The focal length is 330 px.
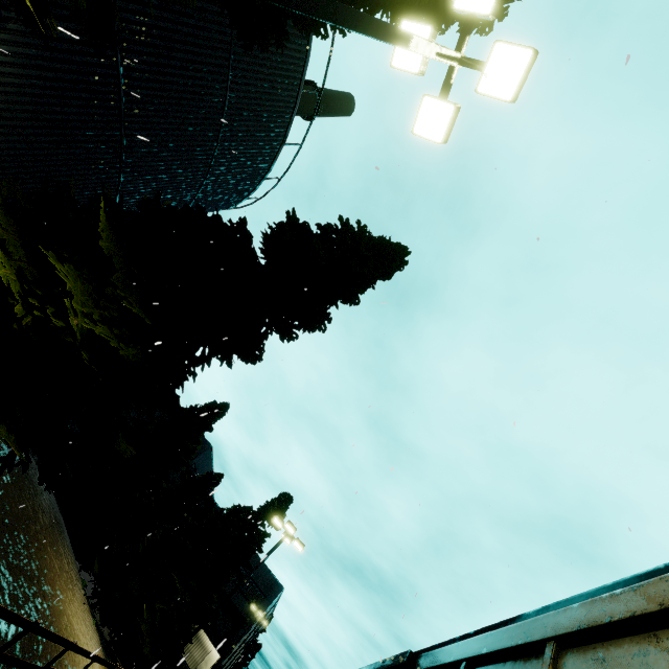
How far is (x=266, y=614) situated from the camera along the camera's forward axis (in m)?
49.3

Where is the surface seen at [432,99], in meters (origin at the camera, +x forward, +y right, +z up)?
(6.09, 1.78, 4.27)

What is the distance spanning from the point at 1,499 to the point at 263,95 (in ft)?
53.9

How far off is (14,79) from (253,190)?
9310mm

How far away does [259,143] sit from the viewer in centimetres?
1283

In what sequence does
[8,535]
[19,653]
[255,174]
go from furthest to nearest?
[255,174] → [8,535] → [19,653]

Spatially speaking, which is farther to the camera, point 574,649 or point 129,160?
point 129,160

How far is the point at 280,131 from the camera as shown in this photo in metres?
13.0

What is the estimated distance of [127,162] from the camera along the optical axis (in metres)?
10.1

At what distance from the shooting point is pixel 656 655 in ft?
5.63

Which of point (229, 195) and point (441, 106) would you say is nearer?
point (441, 106)

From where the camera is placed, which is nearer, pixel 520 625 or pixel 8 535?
pixel 520 625

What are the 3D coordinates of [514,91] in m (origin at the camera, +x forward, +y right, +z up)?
(5.29, 2.85, 3.84)

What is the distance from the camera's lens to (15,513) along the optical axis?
40.1 ft

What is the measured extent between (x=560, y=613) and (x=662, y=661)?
2.88 feet

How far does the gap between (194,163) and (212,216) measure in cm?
462

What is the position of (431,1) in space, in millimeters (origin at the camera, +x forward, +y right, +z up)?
(8734, 2525, 8693)

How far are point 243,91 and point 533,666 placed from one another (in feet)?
45.4

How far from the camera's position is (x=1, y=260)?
19.4 feet

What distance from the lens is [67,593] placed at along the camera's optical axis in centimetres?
1496

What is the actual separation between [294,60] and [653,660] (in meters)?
14.7

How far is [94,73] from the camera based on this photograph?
788 cm

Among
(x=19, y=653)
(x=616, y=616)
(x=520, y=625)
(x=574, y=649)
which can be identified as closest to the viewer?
(x=616, y=616)
